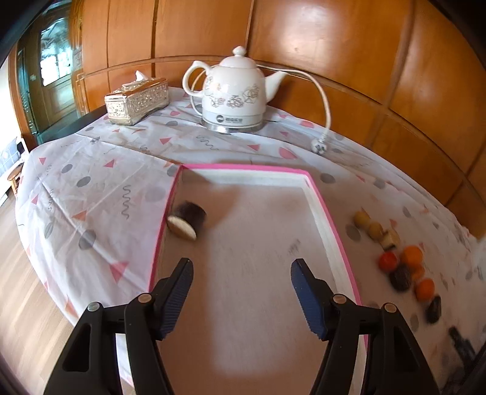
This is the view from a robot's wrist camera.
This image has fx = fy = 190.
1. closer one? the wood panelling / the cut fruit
cut fruit
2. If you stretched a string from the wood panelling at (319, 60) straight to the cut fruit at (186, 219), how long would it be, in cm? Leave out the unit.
45.9
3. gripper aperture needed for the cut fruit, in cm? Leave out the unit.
3.5
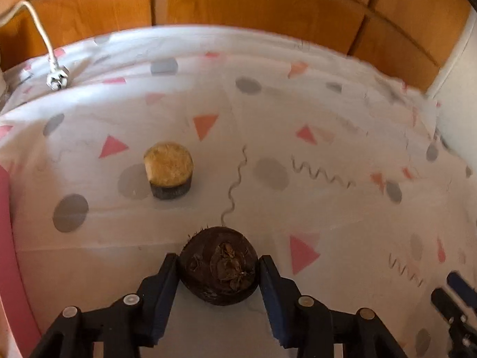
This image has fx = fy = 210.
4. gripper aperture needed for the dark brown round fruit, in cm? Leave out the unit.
4.4
